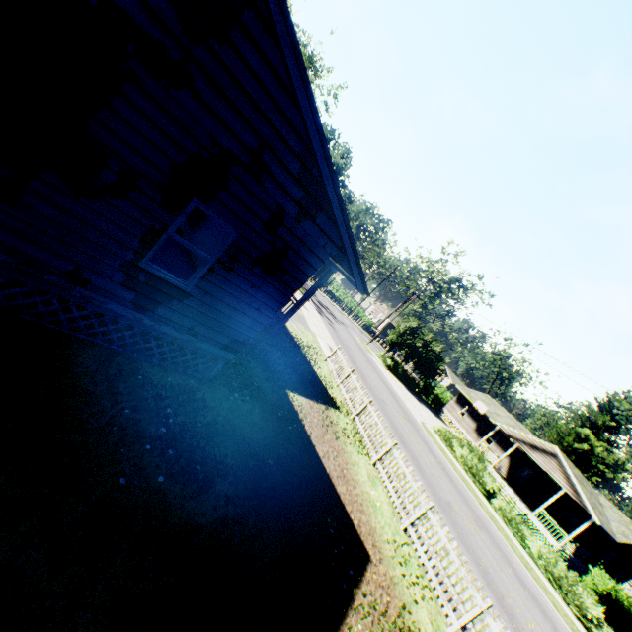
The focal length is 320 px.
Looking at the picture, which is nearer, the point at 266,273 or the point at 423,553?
the point at 266,273

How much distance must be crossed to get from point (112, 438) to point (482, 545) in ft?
55.1

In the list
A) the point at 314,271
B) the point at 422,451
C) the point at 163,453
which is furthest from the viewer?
the point at 422,451

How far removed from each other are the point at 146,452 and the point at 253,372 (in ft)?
17.4

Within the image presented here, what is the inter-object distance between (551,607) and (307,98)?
23.1m

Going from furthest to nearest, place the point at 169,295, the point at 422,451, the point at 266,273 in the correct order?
the point at 422,451, the point at 266,273, the point at 169,295

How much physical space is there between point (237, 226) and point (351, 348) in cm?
2511

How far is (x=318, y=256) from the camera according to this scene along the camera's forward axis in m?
7.34

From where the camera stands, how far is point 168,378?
23.1 feet

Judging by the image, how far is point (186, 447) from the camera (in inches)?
233

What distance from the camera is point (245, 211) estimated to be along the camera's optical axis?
5.98 m

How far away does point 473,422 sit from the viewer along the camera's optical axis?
133ft

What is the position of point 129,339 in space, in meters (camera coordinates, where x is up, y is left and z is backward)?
(-0.48, 3.86, -6.55)

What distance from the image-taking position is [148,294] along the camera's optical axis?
6078 millimetres

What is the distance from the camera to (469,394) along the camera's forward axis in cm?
4284

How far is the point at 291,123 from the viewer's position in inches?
215

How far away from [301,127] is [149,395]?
578cm

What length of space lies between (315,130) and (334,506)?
842 cm

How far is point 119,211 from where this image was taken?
200 inches

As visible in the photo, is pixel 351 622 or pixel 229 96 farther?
pixel 351 622

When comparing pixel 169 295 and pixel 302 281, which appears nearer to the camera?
pixel 169 295

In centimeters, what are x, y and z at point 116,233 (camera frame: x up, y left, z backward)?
(136, 331, -523)

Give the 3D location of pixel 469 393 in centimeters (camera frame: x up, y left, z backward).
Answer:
(-1061, -2102, -4325)
